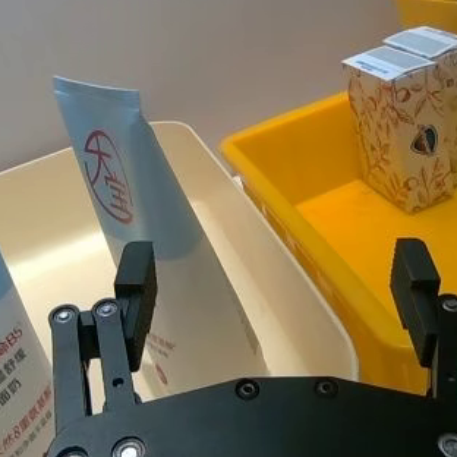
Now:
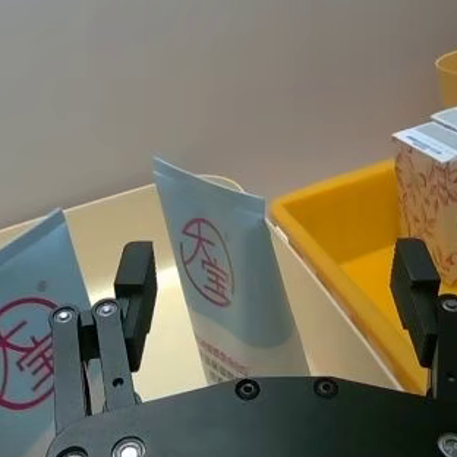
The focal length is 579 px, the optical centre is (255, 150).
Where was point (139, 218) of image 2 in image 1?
hidden
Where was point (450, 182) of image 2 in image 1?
[398, 101]
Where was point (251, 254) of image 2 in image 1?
[138, 156]
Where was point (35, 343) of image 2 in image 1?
out of view
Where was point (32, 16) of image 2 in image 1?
out of view
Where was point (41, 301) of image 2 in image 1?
out of view
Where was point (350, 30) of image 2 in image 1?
out of view
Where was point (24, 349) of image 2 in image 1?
out of view
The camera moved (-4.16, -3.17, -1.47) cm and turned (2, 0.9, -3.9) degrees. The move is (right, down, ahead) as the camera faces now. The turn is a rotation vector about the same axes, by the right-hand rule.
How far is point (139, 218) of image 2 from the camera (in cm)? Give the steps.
Match in image 1: hidden, so can't triangulate
Depth: about 46.9 cm
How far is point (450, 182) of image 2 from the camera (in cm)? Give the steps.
Match in image 1: (398, 101)
Lens distortion: small
Without the rotation = (398, 101) rotated by (-2, -0.9, 3.9) degrees = (390, 131)
Parallax in x = 390 - 450 = -60 px
Pixels from centre = 390 - 255 = 135 px
Depth = (focal length * move right - pixels from centre * move ahead) / parallax = (579 * (-4.16) - 135 * (-1.47)) / (-60) = (-2408.64 - (-198.45)) / (-60) = -2210.19 / (-60) = 36.8 cm
